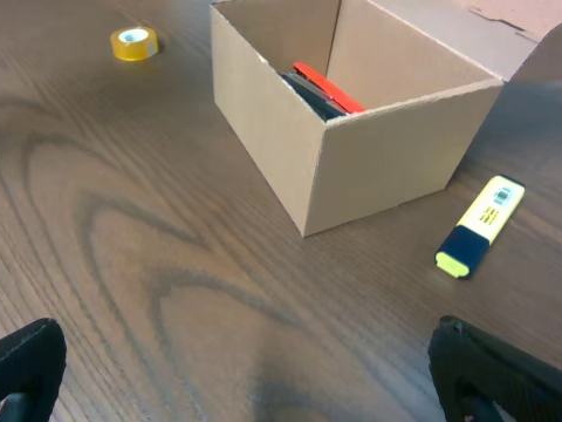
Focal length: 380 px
[request] From where this photo was taken, how far away is pixel (129, 224) (cm)?
[reply] 28
[request] what's the real distance pixel (86, 66) to pixel (70, 172)
(Unit: cm)
[reply] 19
[request] Compared to pixel (326, 170), how much farther from the lens is pixel (355, 235) (cm)?
[reply] 5
[request] What's nearer the camera in this picture, pixel (70, 172) or pixel (163, 348)?
[reply] pixel (163, 348)
[request] How far is pixel (86, 66) from me, looking through this camera (cm)?
[reply] 42
[request] What's the distance between pixel (355, 235) and pixel (439, 231) (cm)?
[reply] 6
[request] What depth does the camera see pixel (439, 231) at (cm)?
[reply] 30
